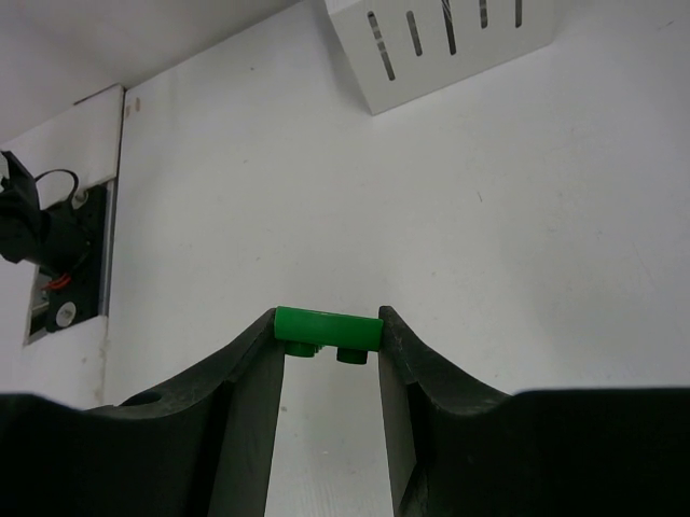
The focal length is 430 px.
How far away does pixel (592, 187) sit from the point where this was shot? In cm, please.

Pixel (592, 187) appears at a camera distance of 34.7 cm.

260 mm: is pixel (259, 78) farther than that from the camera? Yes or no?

yes

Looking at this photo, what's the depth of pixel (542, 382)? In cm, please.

Pixel (542, 382) has a depth from the camera of 30.5 cm.

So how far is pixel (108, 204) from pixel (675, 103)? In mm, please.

The straight-line distance between pixel (108, 204) and pixel (675, 103) is 630 mm.

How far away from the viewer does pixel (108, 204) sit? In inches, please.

Relative to the camera, pixel (108, 204) sits at a depth of 22.1 in.

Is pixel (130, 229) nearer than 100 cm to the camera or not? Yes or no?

yes

